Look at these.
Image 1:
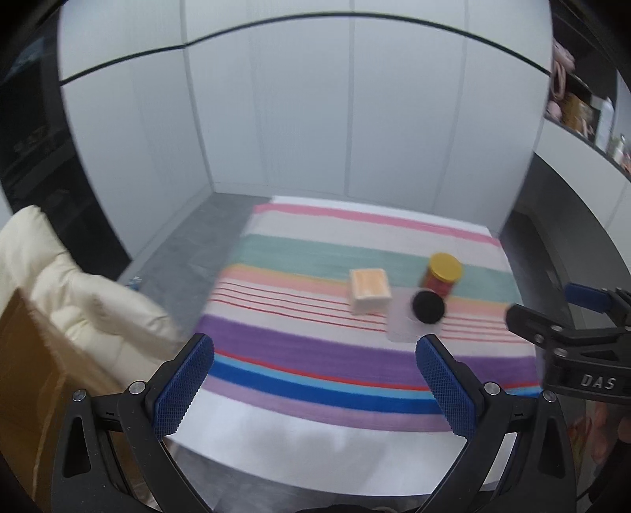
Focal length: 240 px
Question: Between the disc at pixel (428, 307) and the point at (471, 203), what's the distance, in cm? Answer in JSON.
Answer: {"estimate_cm": 102.9}

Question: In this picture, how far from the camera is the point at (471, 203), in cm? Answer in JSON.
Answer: {"estimate_cm": 101.4}

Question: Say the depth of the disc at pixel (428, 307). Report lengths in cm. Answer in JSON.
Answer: {"estimate_cm": 30.6}

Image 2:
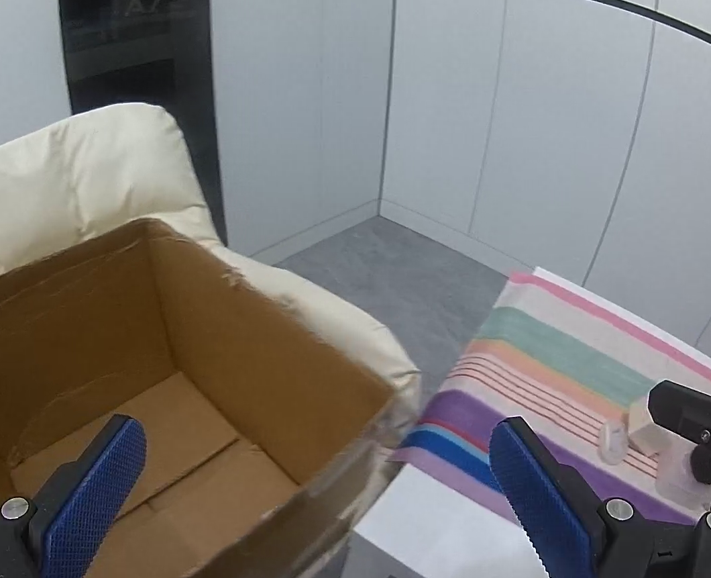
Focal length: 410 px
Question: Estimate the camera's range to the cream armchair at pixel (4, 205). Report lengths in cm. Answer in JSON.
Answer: {"estimate_cm": 36.2}

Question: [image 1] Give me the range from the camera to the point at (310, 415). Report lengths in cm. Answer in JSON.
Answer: {"estimate_cm": 24.9}

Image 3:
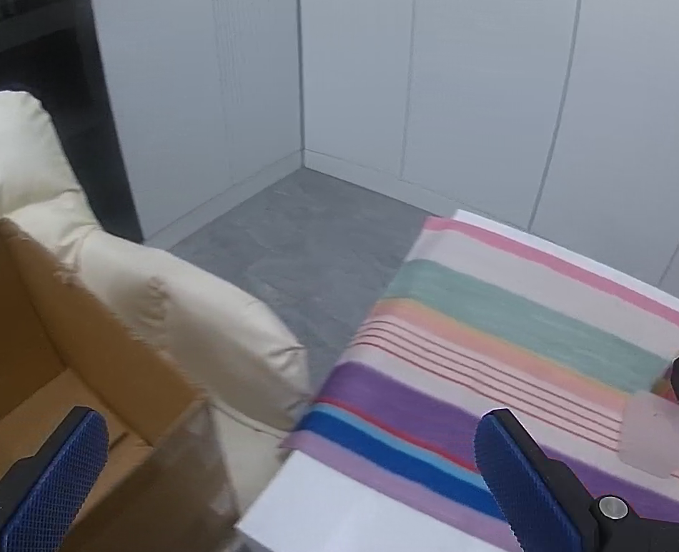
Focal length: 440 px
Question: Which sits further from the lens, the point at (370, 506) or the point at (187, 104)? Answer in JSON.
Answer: {"estimate": "point at (187, 104)"}

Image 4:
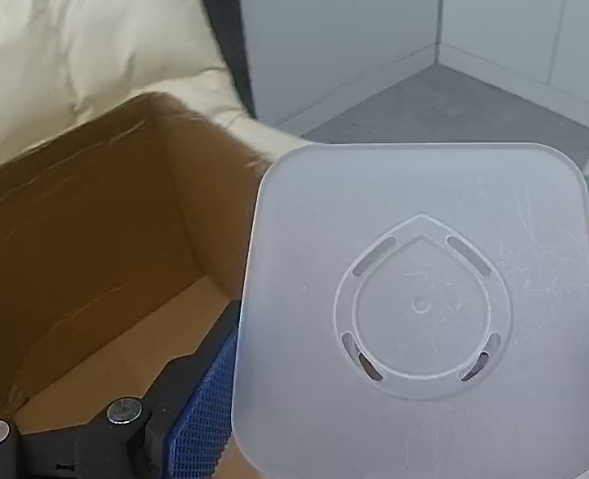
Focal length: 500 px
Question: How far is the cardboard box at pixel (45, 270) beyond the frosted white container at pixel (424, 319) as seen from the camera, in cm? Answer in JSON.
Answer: {"estimate_cm": 28.9}

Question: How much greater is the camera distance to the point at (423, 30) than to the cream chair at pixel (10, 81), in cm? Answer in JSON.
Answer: {"estimate_cm": 101.6}

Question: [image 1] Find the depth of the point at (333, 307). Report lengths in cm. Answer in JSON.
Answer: {"estimate_cm": 35.3}

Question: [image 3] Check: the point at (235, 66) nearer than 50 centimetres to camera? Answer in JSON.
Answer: {"estimate": false}

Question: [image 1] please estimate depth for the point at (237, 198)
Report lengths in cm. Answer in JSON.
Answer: {"estimate_cm": 141.6}

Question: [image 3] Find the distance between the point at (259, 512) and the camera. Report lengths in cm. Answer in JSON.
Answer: {"estimate_cm": 31.0}

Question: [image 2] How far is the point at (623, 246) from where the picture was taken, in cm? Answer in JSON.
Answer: {"estimate_cm": 109.4}

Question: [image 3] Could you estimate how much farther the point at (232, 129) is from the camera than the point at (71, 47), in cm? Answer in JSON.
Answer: {"estimate_cm": 55.7}

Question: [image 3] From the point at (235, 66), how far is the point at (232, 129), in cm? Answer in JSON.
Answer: {"estimate_cm": 20.8}

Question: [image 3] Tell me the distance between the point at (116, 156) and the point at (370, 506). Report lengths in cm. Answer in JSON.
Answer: {"estimate_cm": 102.6}

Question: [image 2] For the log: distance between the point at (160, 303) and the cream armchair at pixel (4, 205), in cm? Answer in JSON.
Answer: {"estimate_cm": 25.5}

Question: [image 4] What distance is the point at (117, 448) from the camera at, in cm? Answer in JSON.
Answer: {"estimate_cm": 7.6}

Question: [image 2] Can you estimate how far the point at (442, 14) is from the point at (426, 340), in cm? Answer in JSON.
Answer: {"estimate_cm": 106.8}

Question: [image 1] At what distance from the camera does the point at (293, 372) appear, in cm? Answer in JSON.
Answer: {"estimate_cm": 28.8}

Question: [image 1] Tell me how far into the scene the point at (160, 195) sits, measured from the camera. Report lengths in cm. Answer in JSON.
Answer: {"estimate_cm": 105.4}

